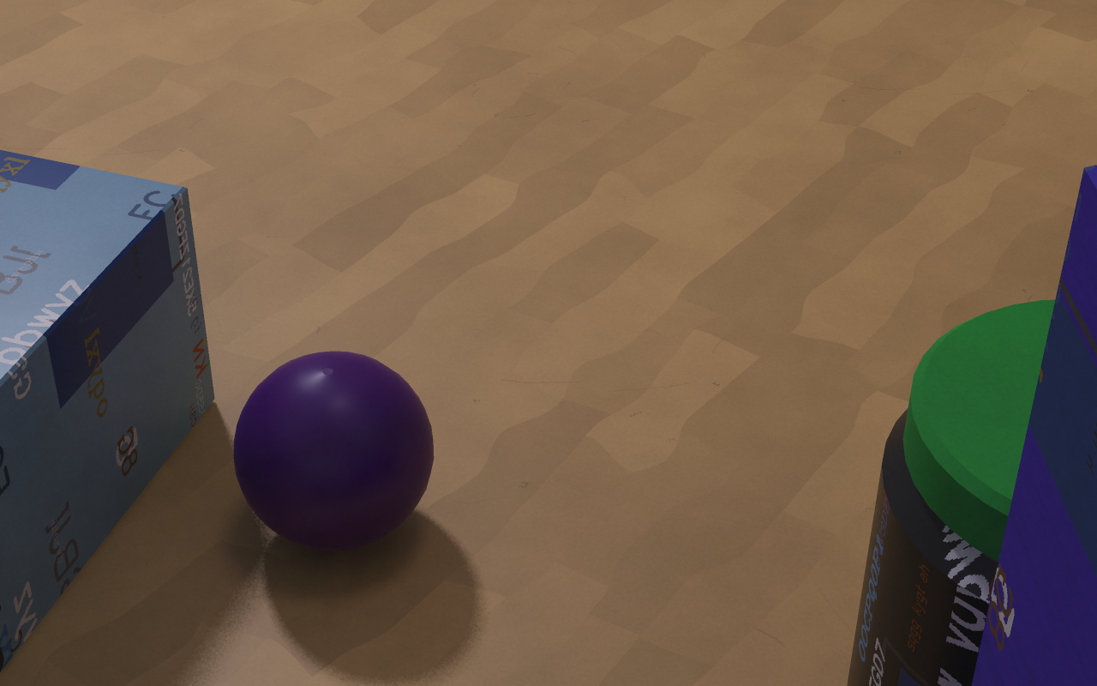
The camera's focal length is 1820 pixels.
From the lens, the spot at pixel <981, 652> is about twenty-four centimetres away.
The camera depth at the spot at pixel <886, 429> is forty-nine centimetres.
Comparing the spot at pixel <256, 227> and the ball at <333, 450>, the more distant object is the spot at pixel <256, 227>.
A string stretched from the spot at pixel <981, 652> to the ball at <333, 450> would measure twenty-one centimetres.
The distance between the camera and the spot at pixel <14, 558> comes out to forty-one centimetres.
